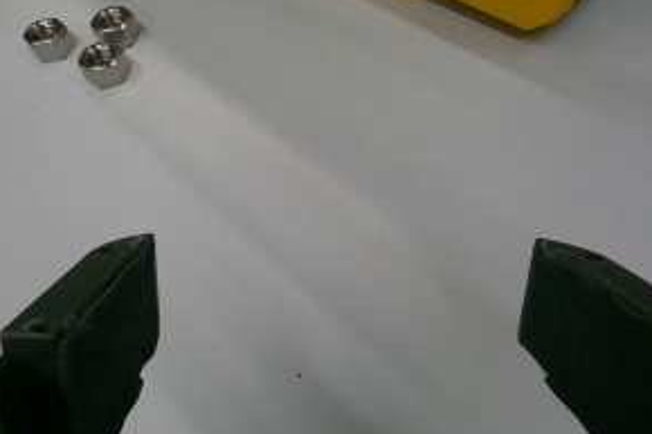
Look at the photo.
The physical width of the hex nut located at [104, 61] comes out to 2 centimeters.
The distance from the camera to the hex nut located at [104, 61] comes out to 25 centimeters.
